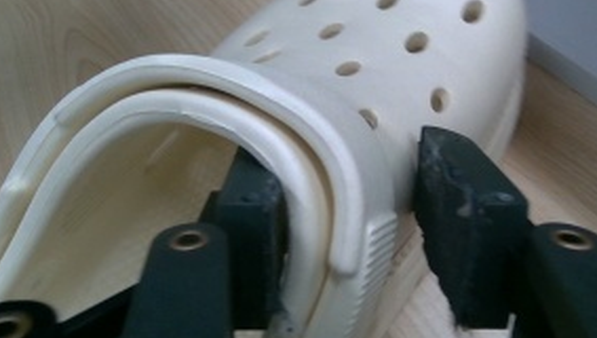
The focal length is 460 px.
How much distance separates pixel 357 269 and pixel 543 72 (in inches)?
6.27

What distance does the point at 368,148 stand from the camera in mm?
87

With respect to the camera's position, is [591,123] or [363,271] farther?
[591,123]

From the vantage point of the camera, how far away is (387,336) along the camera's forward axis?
15.4cm

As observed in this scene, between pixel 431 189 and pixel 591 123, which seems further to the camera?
pixel 591 123

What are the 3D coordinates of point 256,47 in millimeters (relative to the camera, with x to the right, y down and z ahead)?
(-12, -36, 134)

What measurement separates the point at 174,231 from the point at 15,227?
6.4 cm

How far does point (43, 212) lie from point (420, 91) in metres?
0.093

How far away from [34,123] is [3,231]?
0.128 m

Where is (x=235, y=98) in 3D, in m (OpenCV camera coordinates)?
(-0.012, -0.014, 0.089)

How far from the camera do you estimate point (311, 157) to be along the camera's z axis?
8.4 centimetres

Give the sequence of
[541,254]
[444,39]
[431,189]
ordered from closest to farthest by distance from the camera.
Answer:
1. [541,254]
2. [431,189]
3. [444,39]

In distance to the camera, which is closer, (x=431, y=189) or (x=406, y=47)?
(x=431, y=189)

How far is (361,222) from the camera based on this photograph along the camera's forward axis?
0.080 meters

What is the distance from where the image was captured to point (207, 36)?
0.235 m

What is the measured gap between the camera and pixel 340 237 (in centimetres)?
8.1

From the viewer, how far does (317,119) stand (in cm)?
8.3

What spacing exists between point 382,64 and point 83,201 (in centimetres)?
8.3

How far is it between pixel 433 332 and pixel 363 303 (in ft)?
0.268

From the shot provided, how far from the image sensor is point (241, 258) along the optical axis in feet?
0.249

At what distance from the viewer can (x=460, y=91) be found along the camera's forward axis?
0.376ft

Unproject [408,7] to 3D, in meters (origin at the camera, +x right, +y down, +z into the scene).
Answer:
(0.034, -0.050, 0.139)

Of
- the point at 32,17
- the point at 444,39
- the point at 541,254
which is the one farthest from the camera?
the point at 32,17
